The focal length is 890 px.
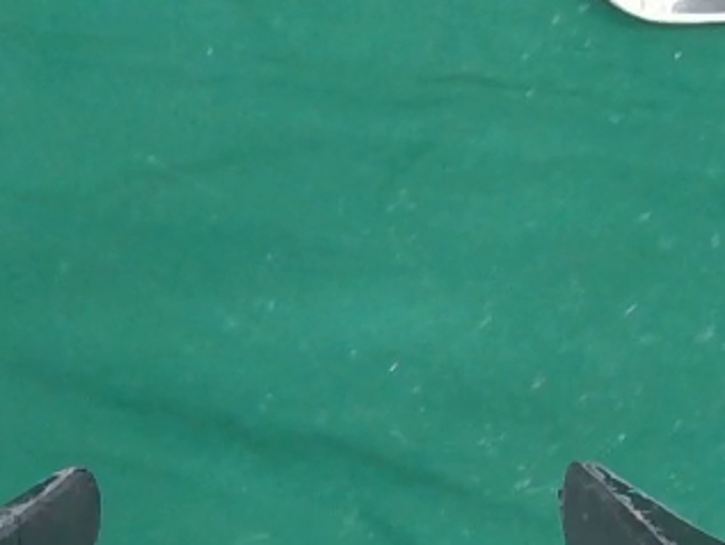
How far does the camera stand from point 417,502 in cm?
30.8

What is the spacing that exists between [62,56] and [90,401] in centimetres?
11.4

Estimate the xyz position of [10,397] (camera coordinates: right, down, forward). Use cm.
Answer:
(-11.9, 4.3, 30.2)

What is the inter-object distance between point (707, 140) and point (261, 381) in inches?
6.73

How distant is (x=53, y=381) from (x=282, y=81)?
0.414 feet

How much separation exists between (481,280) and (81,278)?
0.134 meters

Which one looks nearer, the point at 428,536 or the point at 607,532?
the point at 607,532

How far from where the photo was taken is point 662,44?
297mm

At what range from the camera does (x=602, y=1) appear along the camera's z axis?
295 mm

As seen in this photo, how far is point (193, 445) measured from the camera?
304 millimetres

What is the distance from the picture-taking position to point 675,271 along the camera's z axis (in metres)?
0.304

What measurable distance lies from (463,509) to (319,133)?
13.8 cm

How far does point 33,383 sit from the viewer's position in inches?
11.87

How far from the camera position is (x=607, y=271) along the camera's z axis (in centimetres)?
30.3

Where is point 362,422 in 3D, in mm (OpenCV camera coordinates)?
(0, 52, 306)

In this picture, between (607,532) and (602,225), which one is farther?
(602,225)

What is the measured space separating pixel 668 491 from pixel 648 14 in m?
0.163

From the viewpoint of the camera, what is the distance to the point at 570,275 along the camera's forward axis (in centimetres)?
30.3

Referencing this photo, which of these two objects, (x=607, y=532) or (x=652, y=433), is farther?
(x=652, y=433)

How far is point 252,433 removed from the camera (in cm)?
30.5

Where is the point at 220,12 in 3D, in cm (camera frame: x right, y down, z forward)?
(-4.5, -8.3, 29.3)
